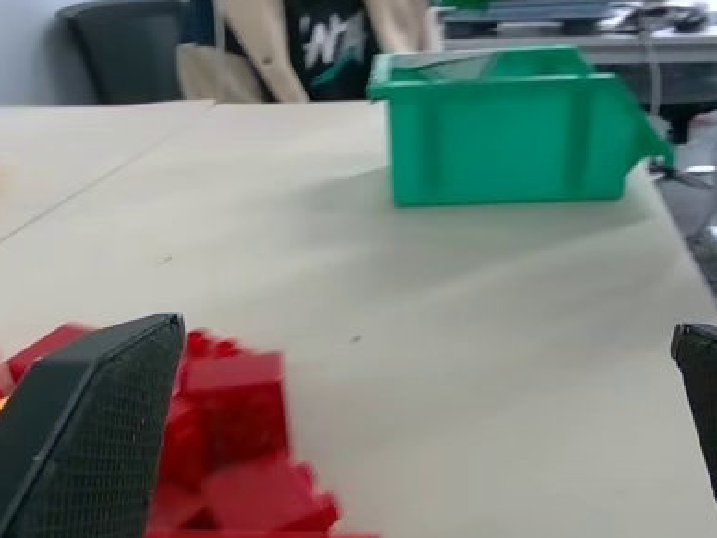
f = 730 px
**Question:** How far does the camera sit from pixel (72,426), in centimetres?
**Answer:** 6.7 cm.

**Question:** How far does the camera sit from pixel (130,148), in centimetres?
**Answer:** 65.3 cm.

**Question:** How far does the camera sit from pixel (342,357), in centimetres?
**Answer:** 30.3 cm.

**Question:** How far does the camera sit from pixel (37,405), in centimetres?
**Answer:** 7.0 cm.

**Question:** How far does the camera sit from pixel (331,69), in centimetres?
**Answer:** 110.9 cm.

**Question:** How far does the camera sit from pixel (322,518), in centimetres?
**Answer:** 19.8 cm.

